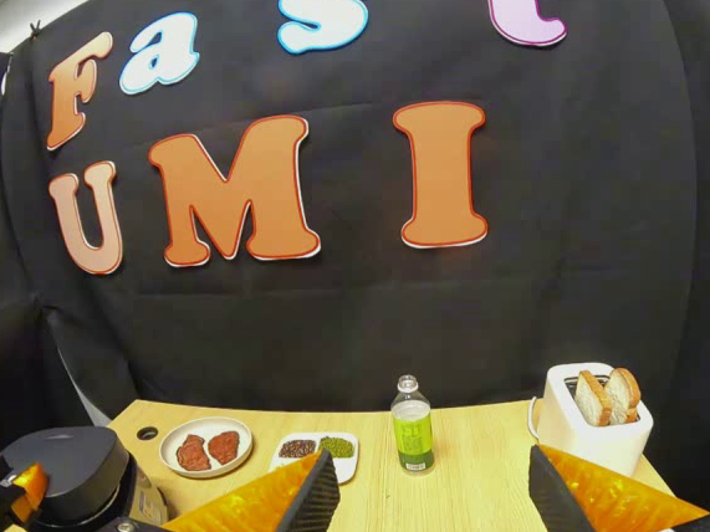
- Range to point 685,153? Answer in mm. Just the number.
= 616
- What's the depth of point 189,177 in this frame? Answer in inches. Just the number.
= 31
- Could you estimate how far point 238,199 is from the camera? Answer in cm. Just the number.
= 79
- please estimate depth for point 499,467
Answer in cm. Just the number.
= 55
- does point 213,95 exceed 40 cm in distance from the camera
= yep
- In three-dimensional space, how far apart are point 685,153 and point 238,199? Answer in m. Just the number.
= 0.99
